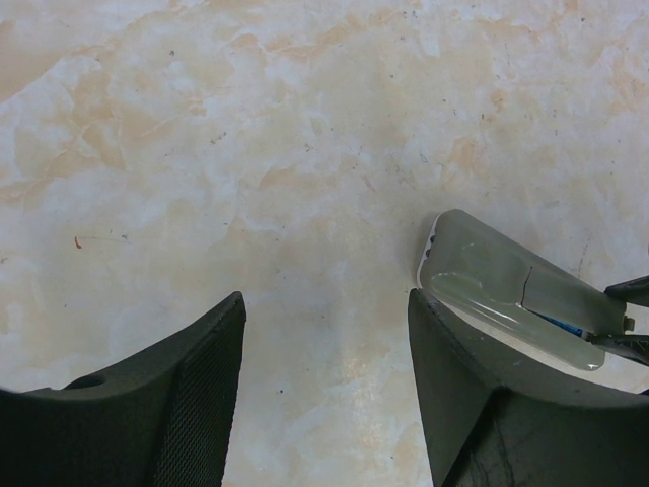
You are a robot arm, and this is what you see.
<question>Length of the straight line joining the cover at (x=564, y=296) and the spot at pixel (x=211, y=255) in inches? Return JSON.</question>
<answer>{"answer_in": 7}</answer>
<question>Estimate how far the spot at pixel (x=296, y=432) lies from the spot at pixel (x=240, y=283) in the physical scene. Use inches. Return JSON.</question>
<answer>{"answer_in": 3}</answer>
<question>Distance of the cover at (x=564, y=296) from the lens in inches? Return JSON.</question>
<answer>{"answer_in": 9}</answer>
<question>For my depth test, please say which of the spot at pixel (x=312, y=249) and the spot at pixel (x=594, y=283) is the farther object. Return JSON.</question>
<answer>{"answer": "spot at pixel (x=594, y=283)"}</answer>
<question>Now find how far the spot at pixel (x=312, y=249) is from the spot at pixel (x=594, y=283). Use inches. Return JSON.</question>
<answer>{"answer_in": 8}</answer>
